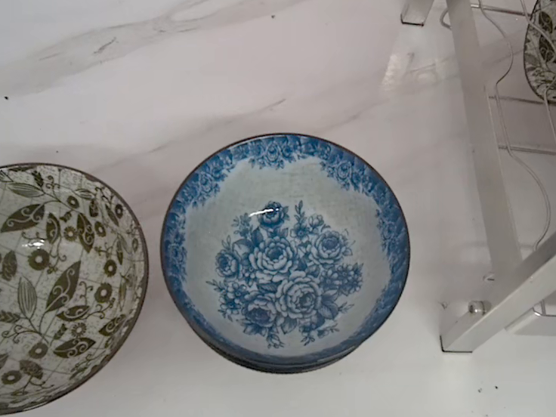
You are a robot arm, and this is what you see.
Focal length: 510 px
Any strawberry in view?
no
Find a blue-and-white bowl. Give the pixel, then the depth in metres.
283,250, 0.289 m
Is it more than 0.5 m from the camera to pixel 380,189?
no
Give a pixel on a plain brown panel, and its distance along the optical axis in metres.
plain brown panel not found
